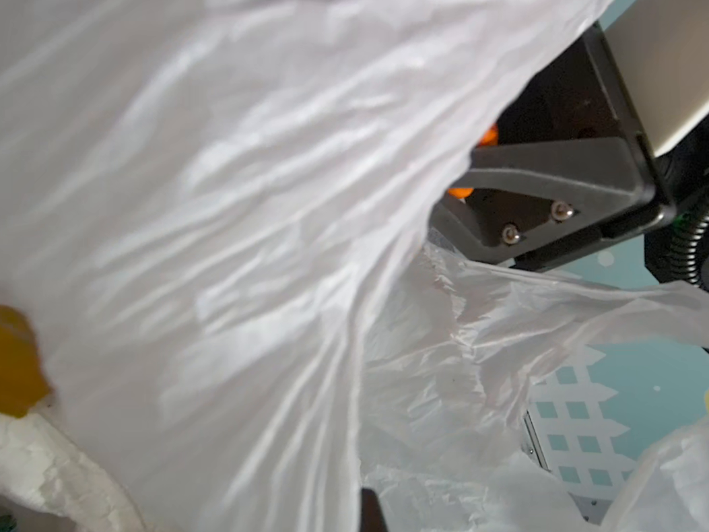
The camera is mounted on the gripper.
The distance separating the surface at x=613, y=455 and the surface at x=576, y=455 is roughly 5.8 cm.
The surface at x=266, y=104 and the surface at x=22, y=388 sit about 11.2 cm from each other.
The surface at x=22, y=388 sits 11.5 cm from the camera.
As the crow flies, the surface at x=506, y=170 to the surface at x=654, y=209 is 5.8 cm.
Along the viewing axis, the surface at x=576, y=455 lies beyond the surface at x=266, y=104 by 73.7 cm.
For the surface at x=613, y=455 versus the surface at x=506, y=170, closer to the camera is the surface at x=506, y=170.
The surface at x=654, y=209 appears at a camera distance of 14.5 cm.
